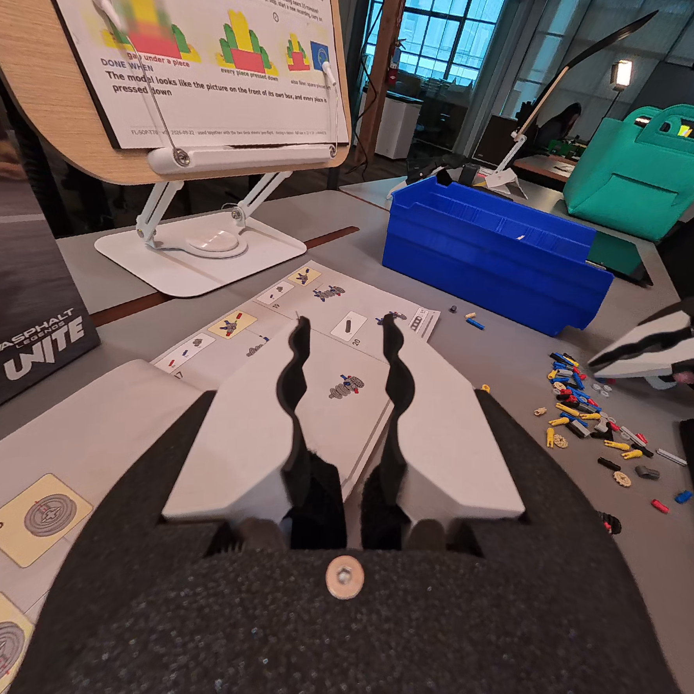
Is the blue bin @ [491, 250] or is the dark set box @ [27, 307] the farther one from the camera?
the blue bin
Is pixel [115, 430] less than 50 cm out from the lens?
yes
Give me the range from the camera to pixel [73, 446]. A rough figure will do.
19 cm
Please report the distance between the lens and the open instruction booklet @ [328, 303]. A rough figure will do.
38 cm
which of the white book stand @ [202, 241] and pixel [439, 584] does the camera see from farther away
the white book stand @ [202, 241]
